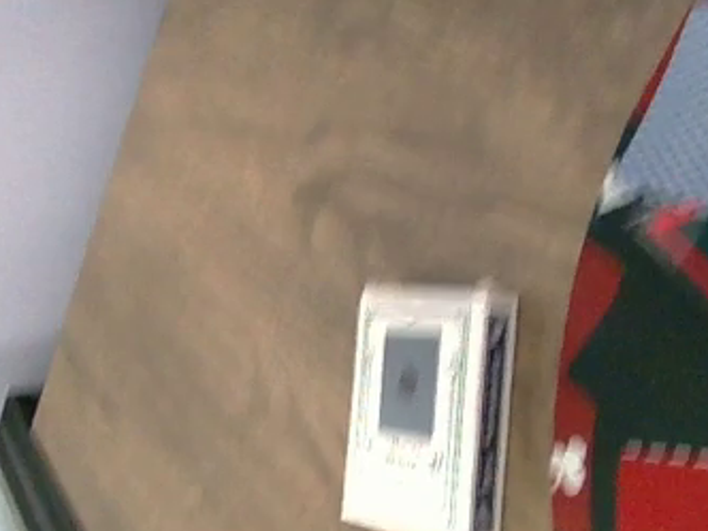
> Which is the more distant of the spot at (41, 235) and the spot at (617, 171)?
The spot at (41, 235)
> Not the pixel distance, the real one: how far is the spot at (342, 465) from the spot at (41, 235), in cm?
37.2 cm
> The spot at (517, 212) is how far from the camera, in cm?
31.3 cm
